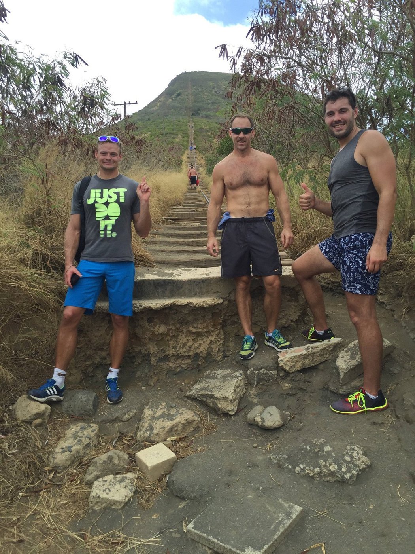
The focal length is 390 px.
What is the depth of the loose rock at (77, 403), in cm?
330.3
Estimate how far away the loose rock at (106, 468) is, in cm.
272.3
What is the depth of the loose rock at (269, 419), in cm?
305.1
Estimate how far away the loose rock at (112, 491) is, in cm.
248.4
